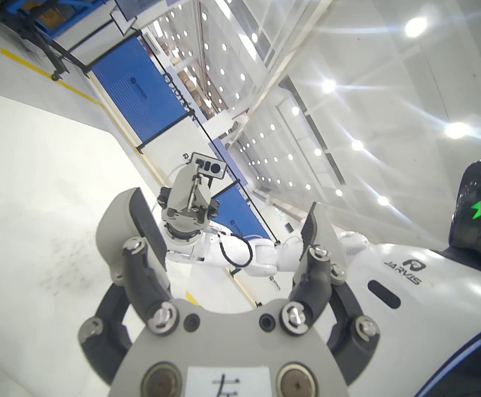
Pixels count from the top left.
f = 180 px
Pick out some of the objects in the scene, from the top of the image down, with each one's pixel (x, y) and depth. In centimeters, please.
blue partition panel: [127, 73]; 271.3 cm
ceiling light: [328, 86]; 376.5 cm
ceiling light: [357, 145]; 401.3 cm
ceiling light: [382, 200]; 423.9 cm
blue partition panel: [234, 213]; 338.9 cm

